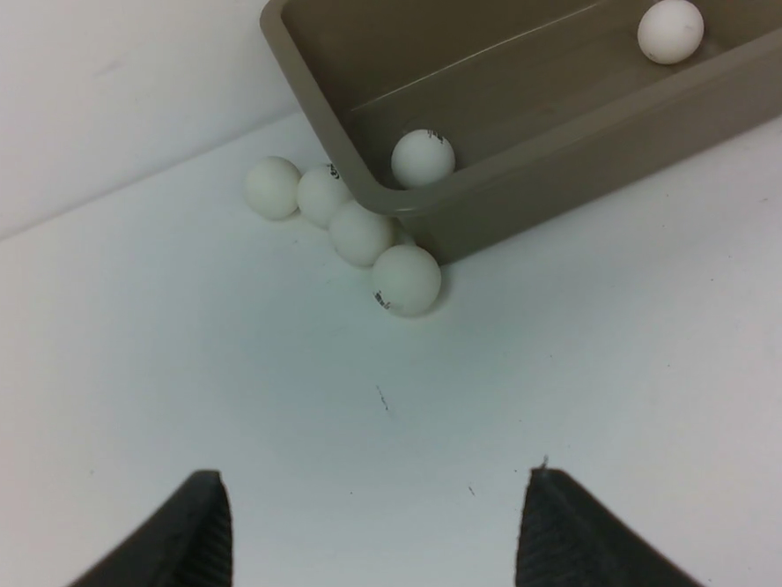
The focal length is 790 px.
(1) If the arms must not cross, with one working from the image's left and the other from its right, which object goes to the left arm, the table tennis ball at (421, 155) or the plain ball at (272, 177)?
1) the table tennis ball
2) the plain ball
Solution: 2
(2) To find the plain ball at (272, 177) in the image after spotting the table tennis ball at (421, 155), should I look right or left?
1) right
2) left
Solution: 2
